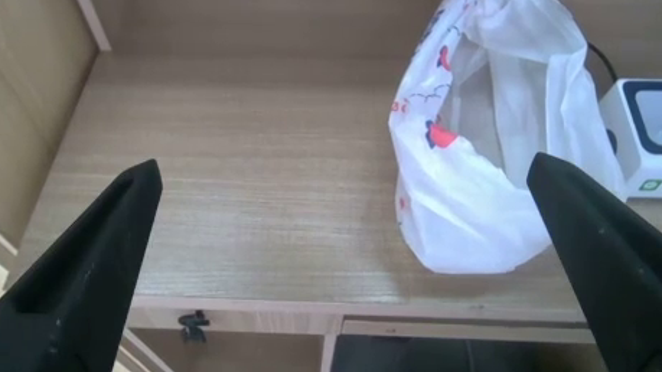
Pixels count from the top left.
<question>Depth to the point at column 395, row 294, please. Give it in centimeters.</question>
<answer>about 44.6cm</answer>
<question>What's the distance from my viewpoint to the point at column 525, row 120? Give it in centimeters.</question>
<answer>about 55.4cm</answer>
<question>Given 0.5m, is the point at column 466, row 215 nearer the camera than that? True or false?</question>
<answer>true</answer>
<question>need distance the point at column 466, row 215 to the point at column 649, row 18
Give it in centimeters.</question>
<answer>about 53.1cm</answer>
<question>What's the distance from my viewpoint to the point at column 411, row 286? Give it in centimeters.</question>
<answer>about 45.2cm</answer>
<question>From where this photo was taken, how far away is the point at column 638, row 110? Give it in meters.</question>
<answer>about 0.514m</answer>
